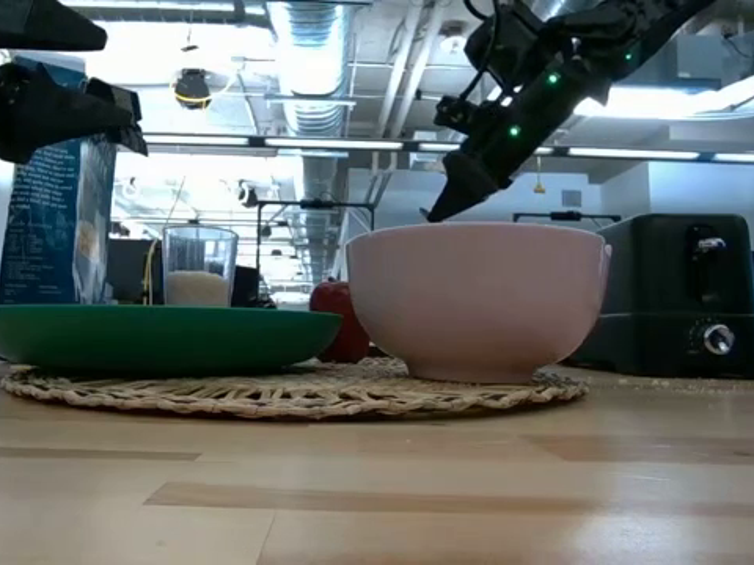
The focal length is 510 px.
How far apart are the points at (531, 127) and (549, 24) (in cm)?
9.6
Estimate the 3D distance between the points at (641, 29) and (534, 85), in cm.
9.7
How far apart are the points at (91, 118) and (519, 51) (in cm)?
40.8
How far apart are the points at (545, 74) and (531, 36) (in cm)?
4.7
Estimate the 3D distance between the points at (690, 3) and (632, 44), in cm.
6.1
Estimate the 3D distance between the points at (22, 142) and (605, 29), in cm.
49.3
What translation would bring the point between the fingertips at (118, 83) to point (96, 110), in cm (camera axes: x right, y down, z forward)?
-2.9, 0.5, 3.3
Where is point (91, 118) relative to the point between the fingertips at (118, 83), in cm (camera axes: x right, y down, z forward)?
-3.1, 1.1, 3.2
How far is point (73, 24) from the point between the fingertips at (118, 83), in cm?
4.8
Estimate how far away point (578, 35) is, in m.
0.481
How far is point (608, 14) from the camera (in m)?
0.464
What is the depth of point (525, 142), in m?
0.528
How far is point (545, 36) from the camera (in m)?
0.511
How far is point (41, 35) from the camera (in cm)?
25.5
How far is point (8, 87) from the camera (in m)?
0.335
